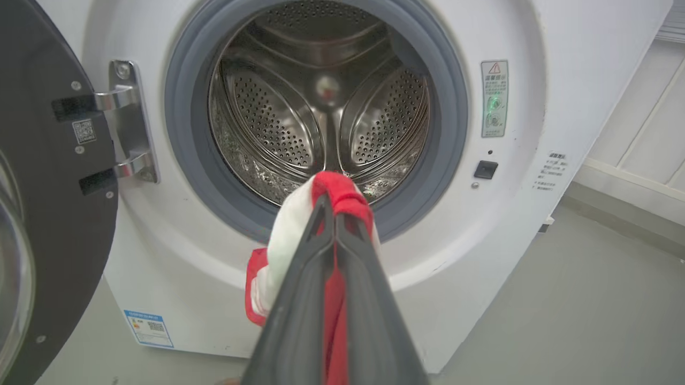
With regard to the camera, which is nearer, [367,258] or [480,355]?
[367,258]

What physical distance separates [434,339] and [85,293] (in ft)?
1.685

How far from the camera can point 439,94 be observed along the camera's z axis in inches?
10.79

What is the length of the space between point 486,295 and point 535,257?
2.410ft

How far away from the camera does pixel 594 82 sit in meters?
0.246

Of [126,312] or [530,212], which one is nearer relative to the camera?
[530,212]

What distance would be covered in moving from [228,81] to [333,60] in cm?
26.6

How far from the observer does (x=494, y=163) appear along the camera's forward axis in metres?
0.312

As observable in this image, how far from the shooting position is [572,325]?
0.697 meters

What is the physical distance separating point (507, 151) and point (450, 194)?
3.23 inches

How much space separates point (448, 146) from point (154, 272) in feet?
1.464

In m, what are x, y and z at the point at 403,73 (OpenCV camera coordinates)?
(0.153, -0.271, 0.630)

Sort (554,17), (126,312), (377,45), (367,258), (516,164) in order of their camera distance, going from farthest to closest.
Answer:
(377,45) → (126,312) → (516,164) → (554,17) → (367,258)

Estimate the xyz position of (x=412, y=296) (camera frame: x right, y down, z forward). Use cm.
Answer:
(11.2, 17.2, 40.2)

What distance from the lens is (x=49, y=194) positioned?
21.9 cm

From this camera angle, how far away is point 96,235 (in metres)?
0.269

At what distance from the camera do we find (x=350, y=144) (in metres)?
0.722

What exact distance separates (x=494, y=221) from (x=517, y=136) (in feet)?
0.360

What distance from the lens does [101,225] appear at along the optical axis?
0.272 m

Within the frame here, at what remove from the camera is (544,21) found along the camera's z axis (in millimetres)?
223

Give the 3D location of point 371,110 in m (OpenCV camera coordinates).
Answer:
(0.082, -0.193, 0.678)

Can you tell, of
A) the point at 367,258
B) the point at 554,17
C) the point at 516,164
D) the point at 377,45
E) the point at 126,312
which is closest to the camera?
the point at 367,258

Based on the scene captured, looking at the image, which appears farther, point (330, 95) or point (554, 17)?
point (330, 95)
